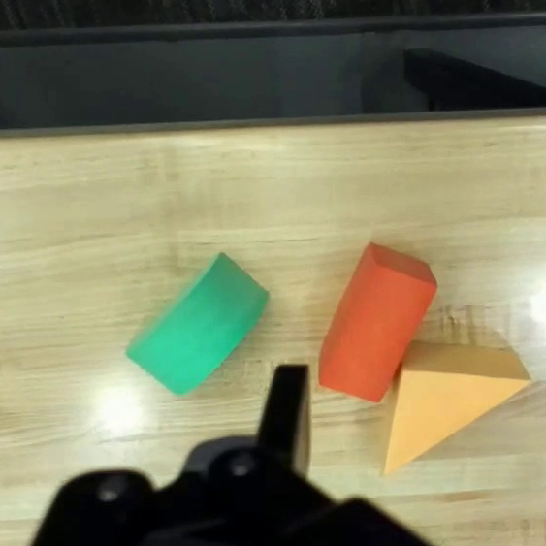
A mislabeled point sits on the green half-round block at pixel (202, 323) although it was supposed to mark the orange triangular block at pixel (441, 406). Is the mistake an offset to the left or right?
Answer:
left
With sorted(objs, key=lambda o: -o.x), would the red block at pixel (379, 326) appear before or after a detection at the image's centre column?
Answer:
before
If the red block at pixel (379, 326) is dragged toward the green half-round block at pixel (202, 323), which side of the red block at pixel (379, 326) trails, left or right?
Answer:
right
